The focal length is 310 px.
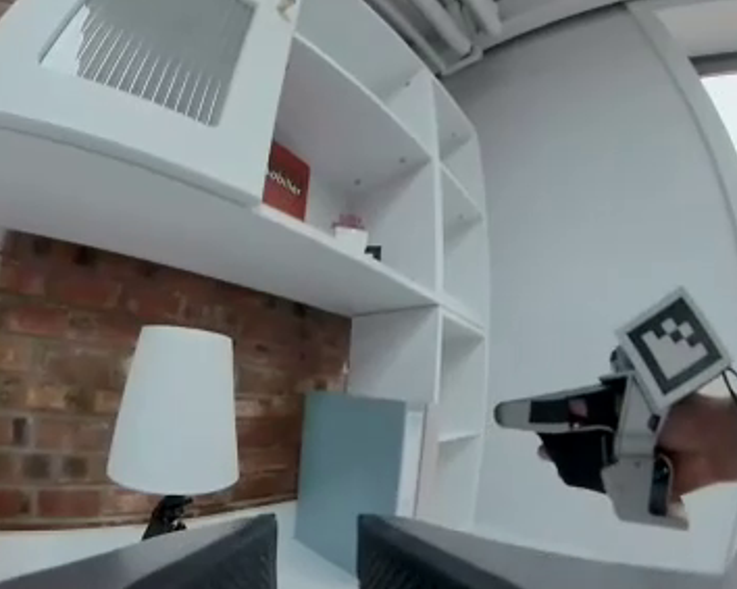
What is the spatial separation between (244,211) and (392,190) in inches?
19.47

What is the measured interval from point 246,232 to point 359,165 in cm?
44.7

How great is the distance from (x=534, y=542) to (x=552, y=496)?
1.139ft

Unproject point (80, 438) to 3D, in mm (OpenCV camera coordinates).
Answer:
(-455, 210, 337)

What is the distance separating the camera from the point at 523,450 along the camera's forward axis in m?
0.953

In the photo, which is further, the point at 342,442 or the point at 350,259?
the point at 342,442

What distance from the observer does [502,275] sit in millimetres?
1200

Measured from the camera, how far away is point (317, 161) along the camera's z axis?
2.328 ft

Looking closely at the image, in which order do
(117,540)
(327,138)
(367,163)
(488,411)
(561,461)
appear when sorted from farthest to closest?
(488,411) → (367,163) → (327,138) → (117,540) → (561,461)

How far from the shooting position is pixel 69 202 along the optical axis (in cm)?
26.1

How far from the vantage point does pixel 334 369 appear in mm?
794

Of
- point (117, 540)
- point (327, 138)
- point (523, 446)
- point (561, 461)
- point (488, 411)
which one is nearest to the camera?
point (561, 461)

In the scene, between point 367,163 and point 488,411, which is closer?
point 367,163

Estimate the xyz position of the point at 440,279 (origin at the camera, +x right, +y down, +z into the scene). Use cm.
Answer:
(14.1, -3.0, 63.2)

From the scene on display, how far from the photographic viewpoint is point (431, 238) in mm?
650

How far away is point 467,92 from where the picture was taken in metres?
1.549

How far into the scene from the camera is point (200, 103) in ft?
0.902

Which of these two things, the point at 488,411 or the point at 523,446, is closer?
the point at 523,446

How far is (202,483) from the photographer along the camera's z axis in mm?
252

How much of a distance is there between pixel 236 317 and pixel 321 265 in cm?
26.0

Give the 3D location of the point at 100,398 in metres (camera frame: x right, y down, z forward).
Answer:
(-0.432, 0.153, 0.379)

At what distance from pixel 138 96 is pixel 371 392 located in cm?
62.8

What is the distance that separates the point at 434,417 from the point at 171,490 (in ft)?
1.381
